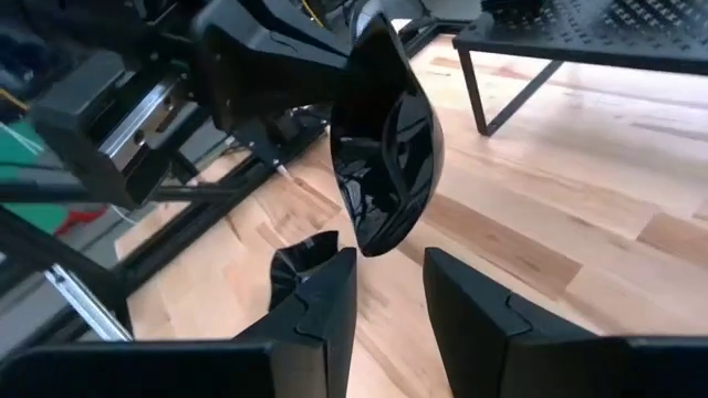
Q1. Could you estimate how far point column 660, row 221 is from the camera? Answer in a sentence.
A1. The distance from the camera to point column 660, row 221 comes out to 31.0 centimeters.

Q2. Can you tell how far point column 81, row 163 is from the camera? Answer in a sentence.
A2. The photo places point column 81, row 163 at a depth of 12.0 centimeters.

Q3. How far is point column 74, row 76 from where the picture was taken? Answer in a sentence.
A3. Looking through the camera, point column 74, row 76 is about 11.8 centimeters away.

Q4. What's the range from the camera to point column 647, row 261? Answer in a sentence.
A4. In camera coordinates, point column 647, row 261 has a depth of 29.3 centimeters.

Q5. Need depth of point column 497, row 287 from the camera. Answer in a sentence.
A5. From the lens, point column 497, row 287 is about 7.6 centimeters away.

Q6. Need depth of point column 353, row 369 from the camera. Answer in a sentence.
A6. From the lens, point column 353, row 369 is about 33.3 centimeters away.

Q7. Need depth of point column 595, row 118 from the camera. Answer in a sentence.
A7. The range from the camera to point column 595, row 118 is 41.2 centimeters.

